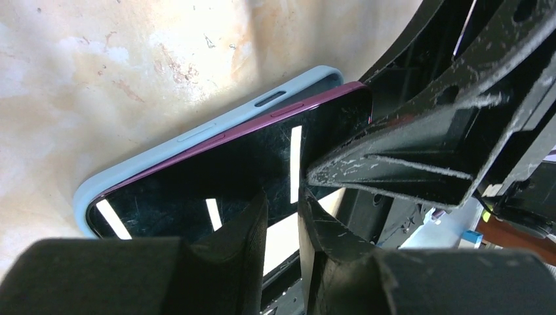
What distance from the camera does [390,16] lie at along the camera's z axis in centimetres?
19.4

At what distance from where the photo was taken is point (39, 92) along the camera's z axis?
0.093 m

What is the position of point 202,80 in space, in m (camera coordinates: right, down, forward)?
(-0.036, -0.035, 0.127)

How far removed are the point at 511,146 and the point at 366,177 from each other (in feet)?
0.217

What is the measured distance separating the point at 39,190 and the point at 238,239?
8.1 centimetres

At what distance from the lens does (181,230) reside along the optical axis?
13.2 cm

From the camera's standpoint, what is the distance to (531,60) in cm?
9.4

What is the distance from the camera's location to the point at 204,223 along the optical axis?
0.138 m

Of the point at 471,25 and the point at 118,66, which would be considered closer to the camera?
the point at 118,66

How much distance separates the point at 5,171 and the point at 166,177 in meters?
0.051

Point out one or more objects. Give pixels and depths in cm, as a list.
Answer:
- light-blue case (197, 134): 12.6 cm

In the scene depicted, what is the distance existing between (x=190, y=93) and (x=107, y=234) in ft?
0.224

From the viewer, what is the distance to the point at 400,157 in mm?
136

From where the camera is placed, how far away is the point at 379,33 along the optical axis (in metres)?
0.194

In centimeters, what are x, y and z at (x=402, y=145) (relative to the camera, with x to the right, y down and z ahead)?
(5.7, -0.6, 13.4)

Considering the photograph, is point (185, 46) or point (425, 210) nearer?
point (185, 46)

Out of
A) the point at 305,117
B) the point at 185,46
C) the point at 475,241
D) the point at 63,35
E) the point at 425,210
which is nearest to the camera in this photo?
the point at 63,35

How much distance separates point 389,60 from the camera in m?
0.149
